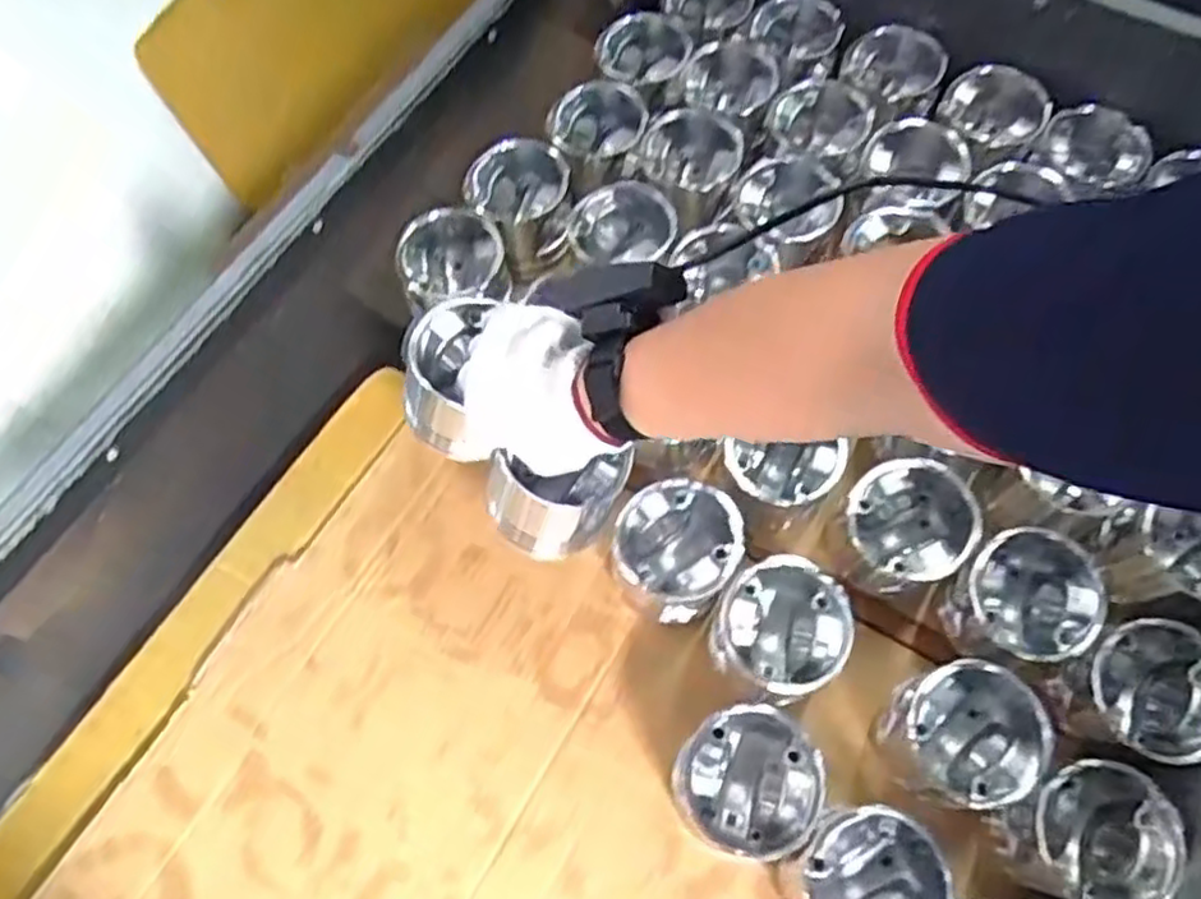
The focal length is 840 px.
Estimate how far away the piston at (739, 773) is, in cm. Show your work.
Endpoints: (749, 703), (749, 860)
Actual size ≈ 11.0 cm
Apparent size = 860 - 703 = 157 px
Depth = focal length * actual size / apparent size = 840 * 11.0 / 157 = 58.9 cm
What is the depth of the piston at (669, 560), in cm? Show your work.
Endpoints: (677, 477), (677, 624)
Actual size ≈ 11.4 cm
Apparent size = 624 - 477 = 147 px
Depth = focal length * actual size / apparent size = 840 * 11.4 / 147 = 65.1 cm
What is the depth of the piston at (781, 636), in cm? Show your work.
Endpoints: (708, 630), (855, 630)
Actual size ≈ 10.9 cm
Apparent size = 855 - 708 = 147 px
Depth = focal length * actual size / apparent size = 840 * 10.9 / 147 = 62.3 cm
